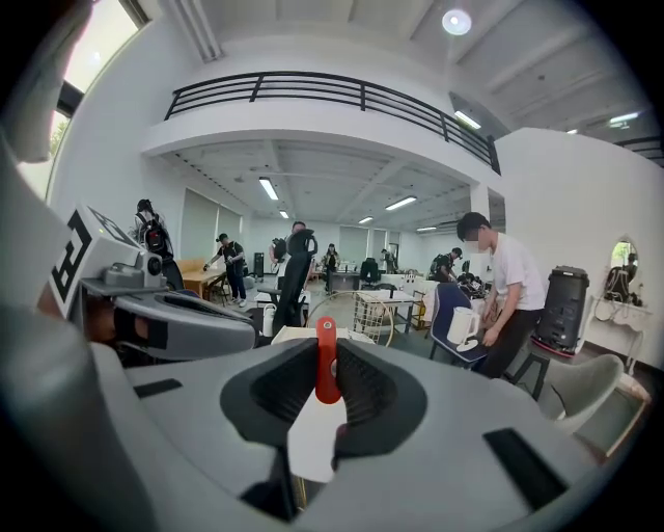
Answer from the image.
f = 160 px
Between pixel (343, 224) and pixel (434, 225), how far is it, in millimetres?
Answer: 3245 mm
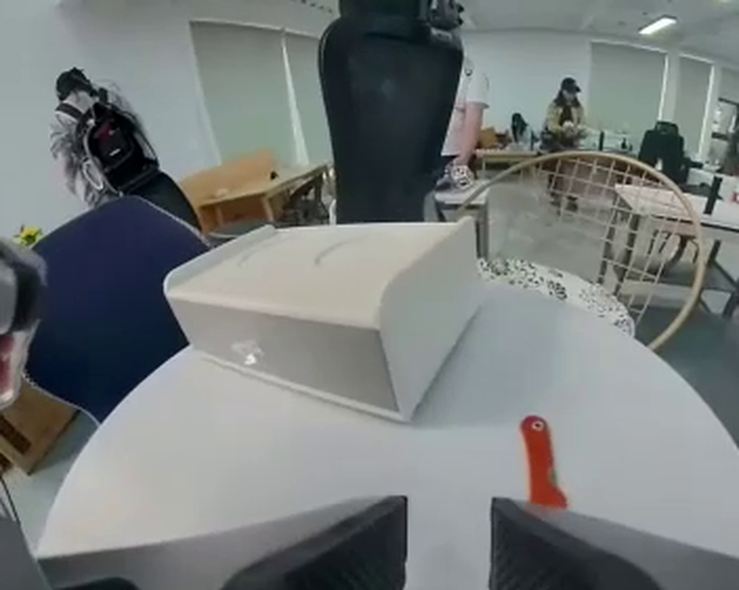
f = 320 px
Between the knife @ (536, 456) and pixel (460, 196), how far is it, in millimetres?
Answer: 1389 mm
